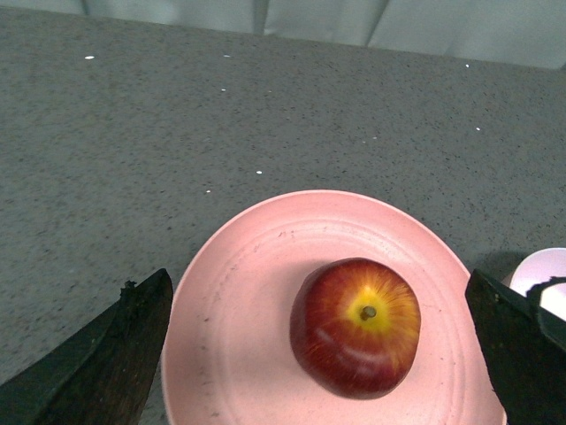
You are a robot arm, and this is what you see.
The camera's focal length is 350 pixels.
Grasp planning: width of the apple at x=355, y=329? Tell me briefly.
The estimated width of the apple at x=355, y=329 is 71 millimetres.
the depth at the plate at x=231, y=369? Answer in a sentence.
Measured from the camera, the plate at x=231, y=369 is 231 millimetres away.
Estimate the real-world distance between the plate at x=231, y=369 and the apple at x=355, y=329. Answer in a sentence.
The direct distance between the plate at x=231, y=369 and the apple at x=355, y=329 works out to 95 millimetres.
